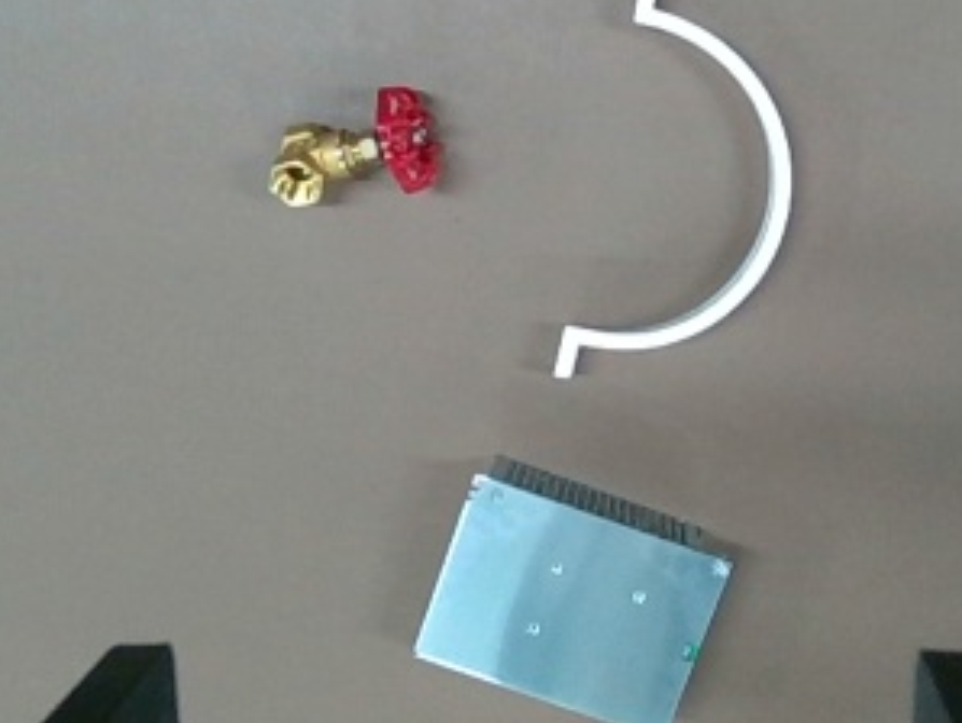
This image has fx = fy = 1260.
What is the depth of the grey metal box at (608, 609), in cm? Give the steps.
Physical span ≈ 13.2 cm
Edges: (448, 552), (706, 644)
Apparent span = √((706 - 448)² + (644 - 552)²) = 274 px
Depth = focal length × physical span / apparent span = 1260 × 13.2 / 274 = 60.7 cm
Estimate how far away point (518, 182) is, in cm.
61.3
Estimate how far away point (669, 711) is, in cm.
60.9
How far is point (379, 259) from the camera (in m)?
0.62
